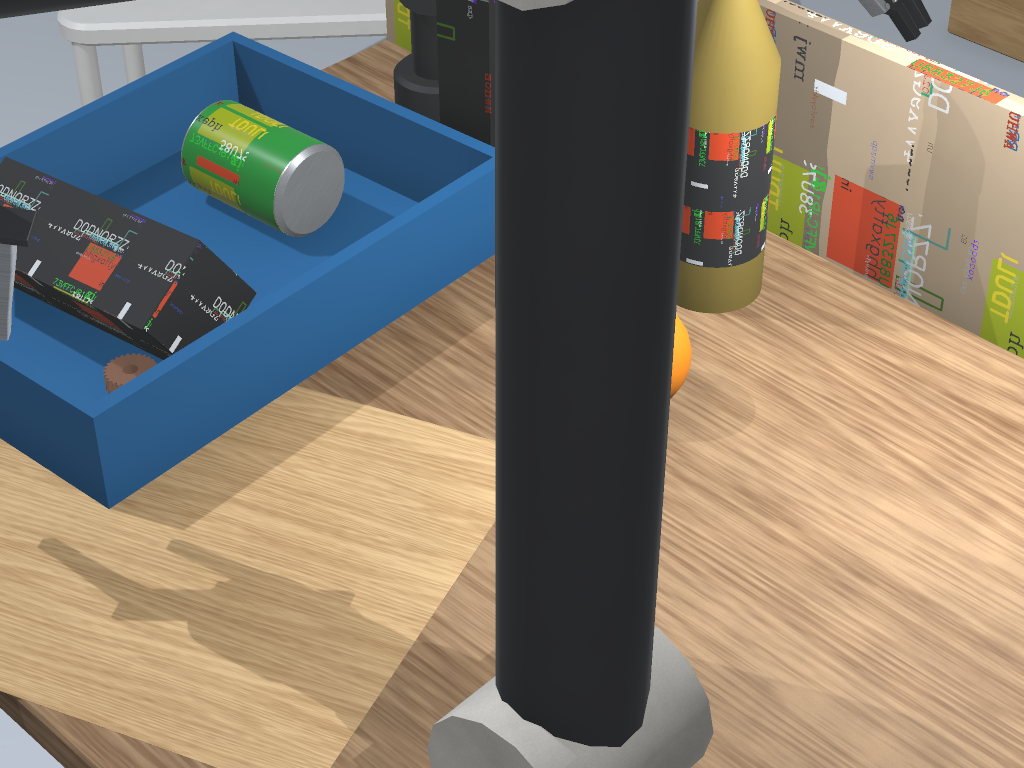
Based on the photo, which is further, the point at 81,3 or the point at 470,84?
the point at 470,84

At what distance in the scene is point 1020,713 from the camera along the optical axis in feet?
3.721

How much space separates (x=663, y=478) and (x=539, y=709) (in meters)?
0.122

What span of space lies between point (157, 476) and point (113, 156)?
14.22 inches

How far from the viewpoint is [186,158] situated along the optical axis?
1520 mm

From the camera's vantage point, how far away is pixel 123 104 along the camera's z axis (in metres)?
1.545

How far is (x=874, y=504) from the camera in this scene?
127.6cm

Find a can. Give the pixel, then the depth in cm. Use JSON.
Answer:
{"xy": [263, 167], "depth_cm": 147.5}

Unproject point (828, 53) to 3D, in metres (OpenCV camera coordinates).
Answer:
(0.224, -0.234, 1.415)

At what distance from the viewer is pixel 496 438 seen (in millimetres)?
795

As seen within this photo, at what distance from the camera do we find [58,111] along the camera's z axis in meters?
3.130

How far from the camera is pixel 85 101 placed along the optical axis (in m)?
2.452

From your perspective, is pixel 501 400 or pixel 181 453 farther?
pixel 181 453

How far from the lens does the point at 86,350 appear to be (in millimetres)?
1404

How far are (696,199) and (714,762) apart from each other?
0.438 metres

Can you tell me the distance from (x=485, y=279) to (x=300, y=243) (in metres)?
0.147

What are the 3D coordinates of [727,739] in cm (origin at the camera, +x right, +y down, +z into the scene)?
(12.1, 19.9, 112.0)
